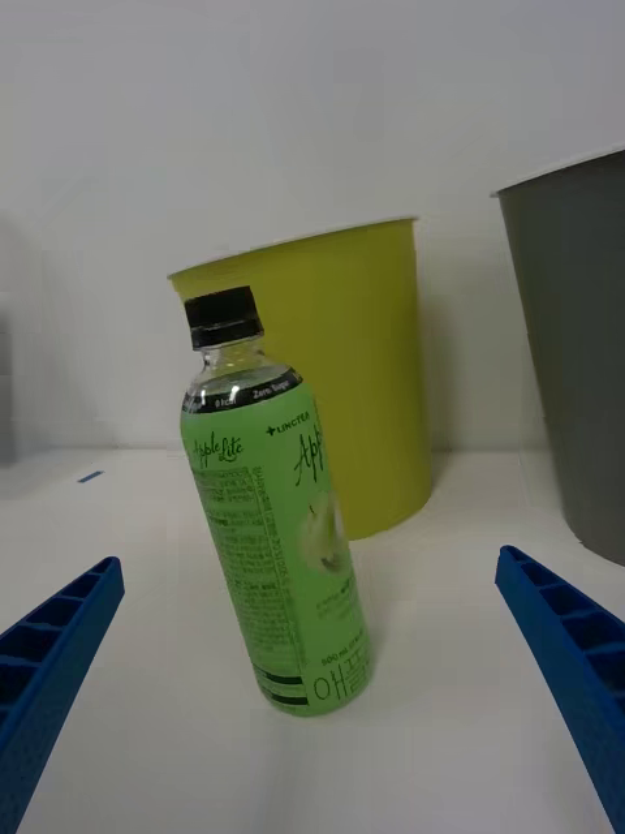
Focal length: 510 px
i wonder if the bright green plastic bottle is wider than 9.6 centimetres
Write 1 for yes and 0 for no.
0
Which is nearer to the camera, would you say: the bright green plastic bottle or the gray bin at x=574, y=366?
bright green plastic bottle
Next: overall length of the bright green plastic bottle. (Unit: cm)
20.7
